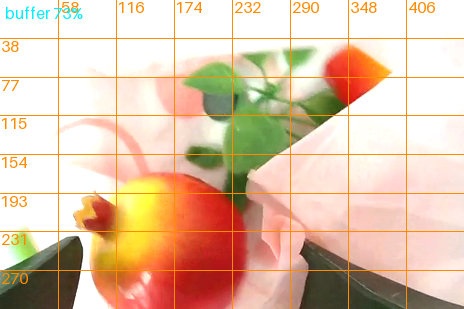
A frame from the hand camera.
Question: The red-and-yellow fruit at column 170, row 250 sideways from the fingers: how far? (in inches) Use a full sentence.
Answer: The arm's lateral step to align the jaws with the red-and-yellow fruit at column 170, row 250 is 0.2 inches to the left.

